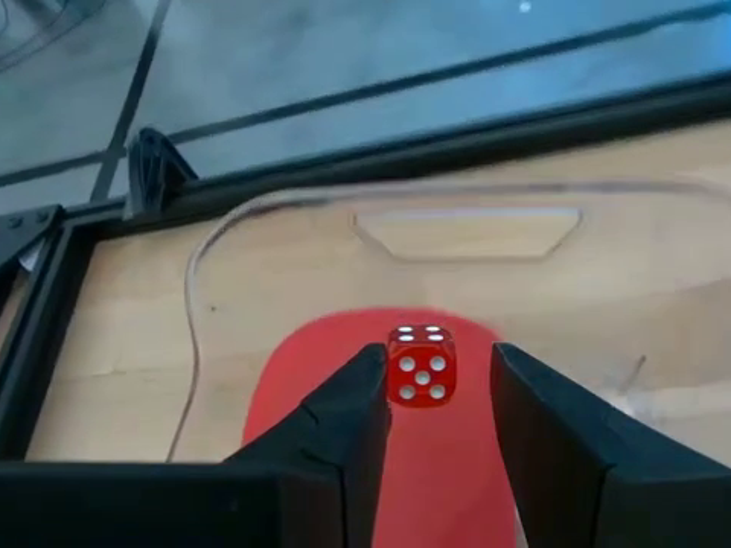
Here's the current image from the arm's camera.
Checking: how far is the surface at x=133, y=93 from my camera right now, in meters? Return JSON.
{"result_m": 2.054}
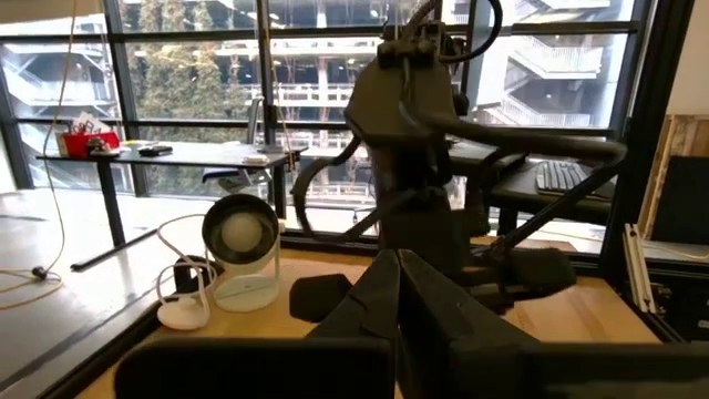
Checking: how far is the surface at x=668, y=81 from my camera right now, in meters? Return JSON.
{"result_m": 0.592}
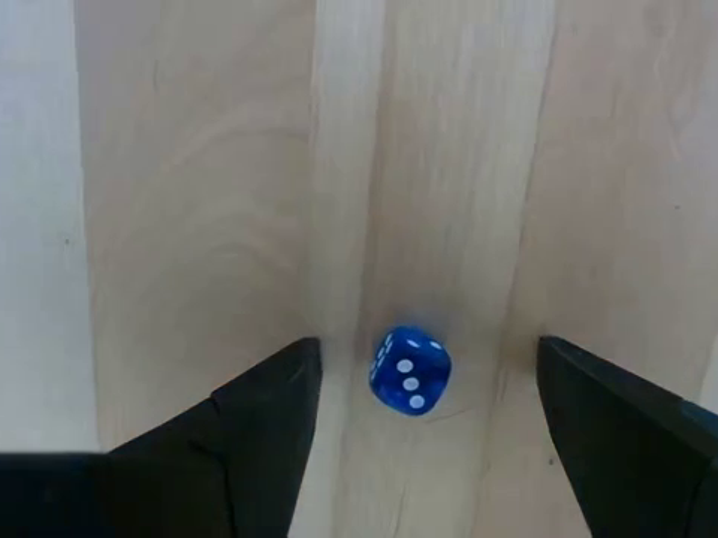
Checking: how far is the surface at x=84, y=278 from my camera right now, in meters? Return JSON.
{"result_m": 0.107}
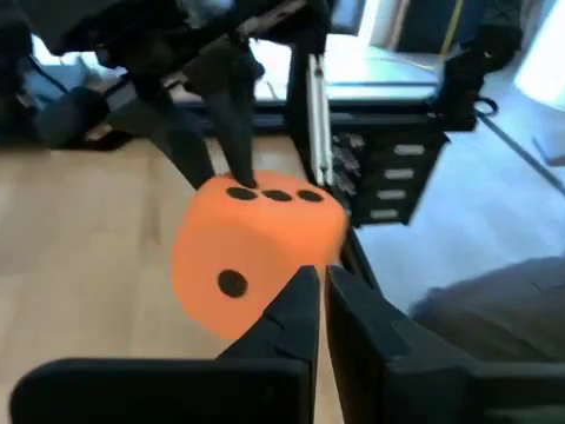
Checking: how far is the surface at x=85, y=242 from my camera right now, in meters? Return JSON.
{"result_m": 0.368}
